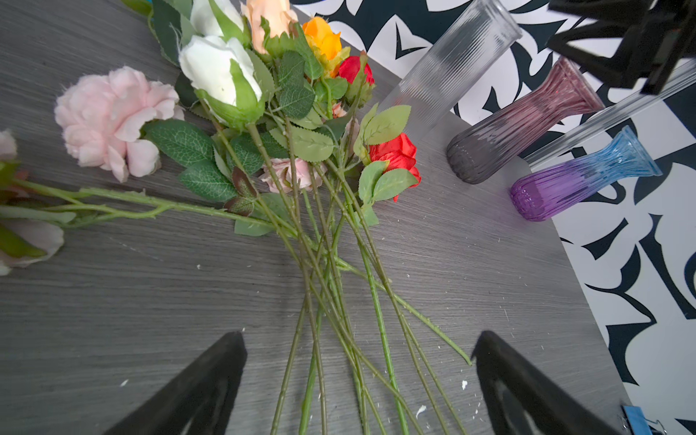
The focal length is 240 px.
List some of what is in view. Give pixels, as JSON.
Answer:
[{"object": "stems", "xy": [320, 286]}]

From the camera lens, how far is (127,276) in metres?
0.167

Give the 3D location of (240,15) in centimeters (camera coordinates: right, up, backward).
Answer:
(-11.1, 17.1, -23.0)

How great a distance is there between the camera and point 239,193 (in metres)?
0.203

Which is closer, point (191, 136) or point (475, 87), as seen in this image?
point (191, 136)

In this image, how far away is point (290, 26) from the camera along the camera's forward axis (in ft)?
0.753

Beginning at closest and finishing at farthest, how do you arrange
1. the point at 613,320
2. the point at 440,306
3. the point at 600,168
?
the point at 440,306 → the point at 600,168 → the point at 613,320

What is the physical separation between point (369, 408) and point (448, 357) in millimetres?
121

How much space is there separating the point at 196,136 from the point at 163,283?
0.347ft

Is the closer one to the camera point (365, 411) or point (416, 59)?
point (365, 411)

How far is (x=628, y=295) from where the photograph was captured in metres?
0.584

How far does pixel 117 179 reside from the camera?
170mm

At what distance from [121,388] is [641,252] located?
36.68 inches

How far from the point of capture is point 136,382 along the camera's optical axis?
0.150 m

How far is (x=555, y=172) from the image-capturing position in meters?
0.536

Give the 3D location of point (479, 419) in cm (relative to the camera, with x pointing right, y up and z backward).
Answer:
(14.1, -22.7, -27.8)

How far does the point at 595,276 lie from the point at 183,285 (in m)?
0.895

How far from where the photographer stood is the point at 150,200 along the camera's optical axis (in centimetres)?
17.0
